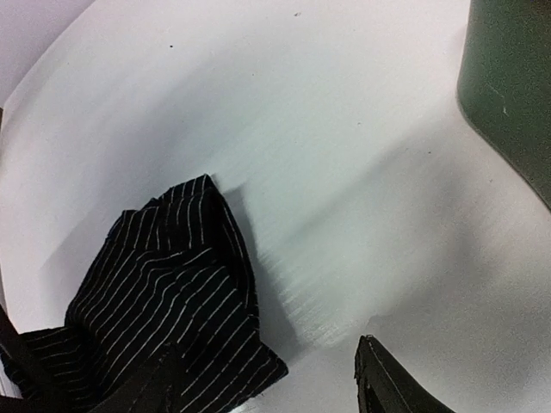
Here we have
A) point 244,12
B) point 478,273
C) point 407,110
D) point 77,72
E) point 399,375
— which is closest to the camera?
point 399,375

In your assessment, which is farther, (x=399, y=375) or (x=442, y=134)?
(x=442, y=134)

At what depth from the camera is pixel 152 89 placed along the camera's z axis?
7.25 inches

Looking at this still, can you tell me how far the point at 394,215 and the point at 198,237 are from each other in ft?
0.28

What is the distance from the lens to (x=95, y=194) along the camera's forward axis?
0.567 ft

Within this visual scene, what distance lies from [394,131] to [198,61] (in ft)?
0.44

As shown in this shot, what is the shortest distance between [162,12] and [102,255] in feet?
0.72

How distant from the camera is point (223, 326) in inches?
4.55

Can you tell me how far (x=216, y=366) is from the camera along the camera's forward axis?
111mm

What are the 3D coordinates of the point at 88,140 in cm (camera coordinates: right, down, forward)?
(-13.9, -5.1, 19.4)

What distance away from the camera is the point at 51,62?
0.965 ft

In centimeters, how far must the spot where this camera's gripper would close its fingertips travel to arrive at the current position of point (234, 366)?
2.6

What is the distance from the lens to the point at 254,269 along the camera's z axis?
125 millimetres

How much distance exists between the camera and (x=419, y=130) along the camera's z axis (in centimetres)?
11.9

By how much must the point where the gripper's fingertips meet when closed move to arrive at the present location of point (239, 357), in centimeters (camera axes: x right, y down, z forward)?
(-1.2, 1.0, 1.7)

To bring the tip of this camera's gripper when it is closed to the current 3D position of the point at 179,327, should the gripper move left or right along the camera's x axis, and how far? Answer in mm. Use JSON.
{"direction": "left", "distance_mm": 39}

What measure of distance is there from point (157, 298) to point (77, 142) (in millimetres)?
157

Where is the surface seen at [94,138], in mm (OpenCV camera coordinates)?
(-131, -51, 192)

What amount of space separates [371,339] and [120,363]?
117 millimetres

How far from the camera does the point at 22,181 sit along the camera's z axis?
223mm

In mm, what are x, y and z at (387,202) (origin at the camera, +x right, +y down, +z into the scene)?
(49, -2, 115)

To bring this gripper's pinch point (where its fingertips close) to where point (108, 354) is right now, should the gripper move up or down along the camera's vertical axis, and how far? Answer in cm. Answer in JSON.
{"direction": "down", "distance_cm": 2.3}

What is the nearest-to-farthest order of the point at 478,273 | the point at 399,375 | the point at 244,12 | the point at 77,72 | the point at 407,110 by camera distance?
1. the point at 399,375
2. the point at 478,273
3. the point at 407,110
4. the point at 244,12
5. the point at 77,72

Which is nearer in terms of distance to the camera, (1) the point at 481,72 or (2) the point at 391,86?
(1) the point at 481,72

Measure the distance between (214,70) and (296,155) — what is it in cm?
8.4

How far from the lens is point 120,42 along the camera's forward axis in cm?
22.8

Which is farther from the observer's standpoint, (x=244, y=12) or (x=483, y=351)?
(x=244, y=12)
